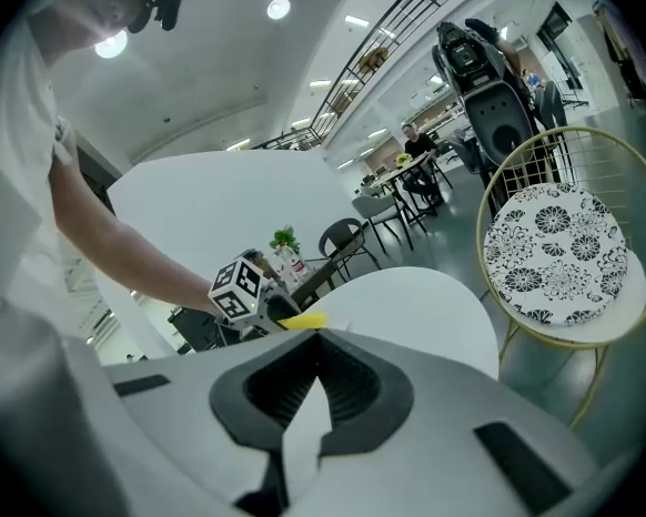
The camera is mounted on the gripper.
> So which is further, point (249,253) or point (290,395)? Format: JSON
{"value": "point (249,253)"}
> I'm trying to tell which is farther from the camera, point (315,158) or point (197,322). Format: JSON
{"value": "point (315,158)"}
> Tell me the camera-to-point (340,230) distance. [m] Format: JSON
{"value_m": 1.93}
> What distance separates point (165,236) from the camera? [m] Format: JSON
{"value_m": 2.05}
